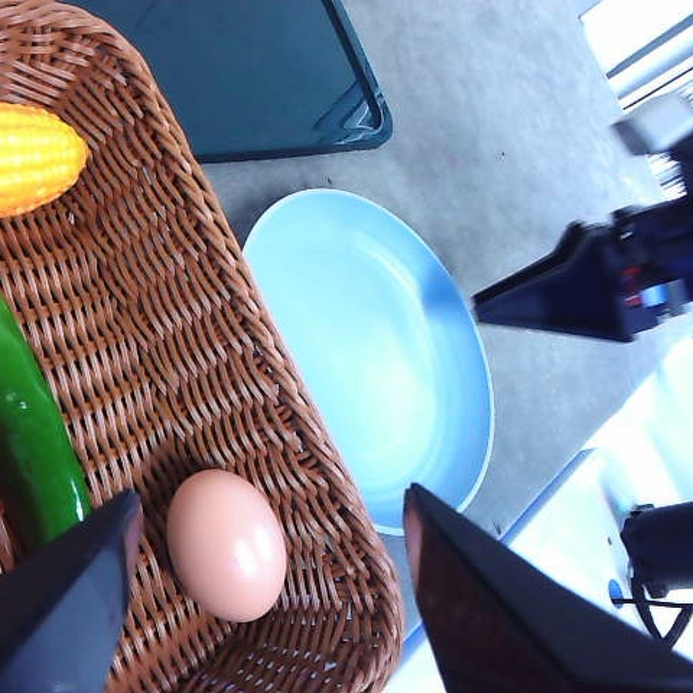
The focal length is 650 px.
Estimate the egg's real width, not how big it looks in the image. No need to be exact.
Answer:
approximately 0.05 meters
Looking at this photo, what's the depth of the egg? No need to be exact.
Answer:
approximately 0.25 meters
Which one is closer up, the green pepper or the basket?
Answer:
the green pepper
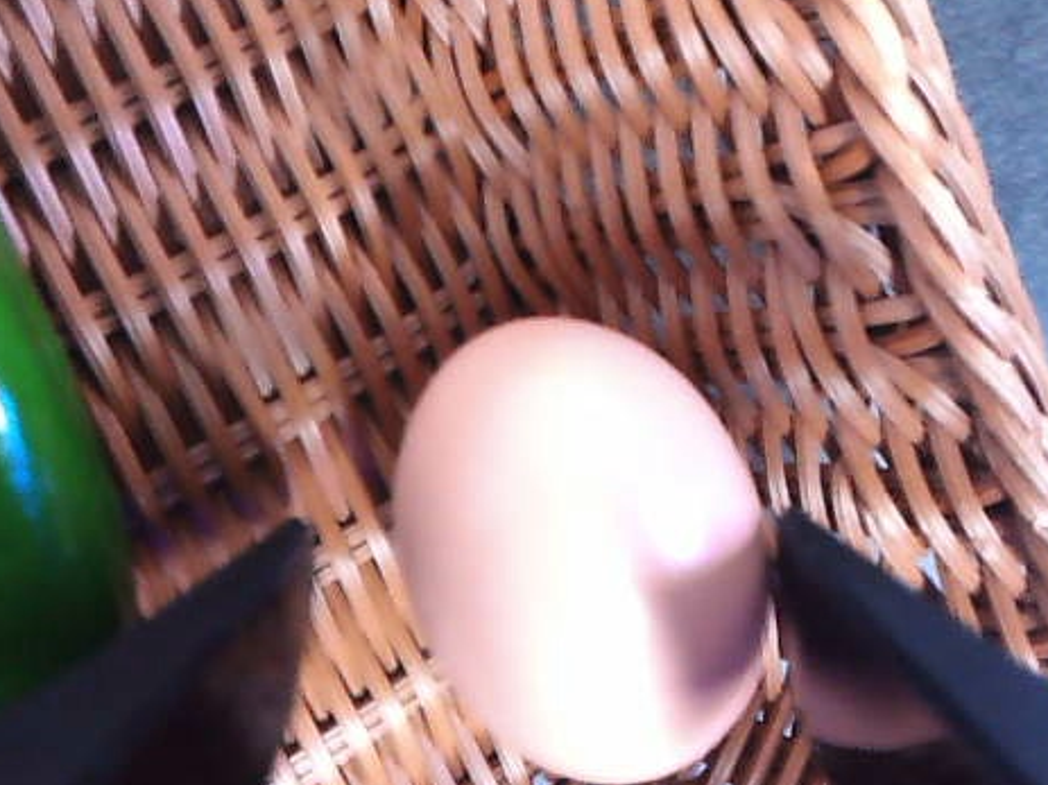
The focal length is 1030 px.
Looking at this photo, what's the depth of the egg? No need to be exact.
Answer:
approximately 0.11 meters
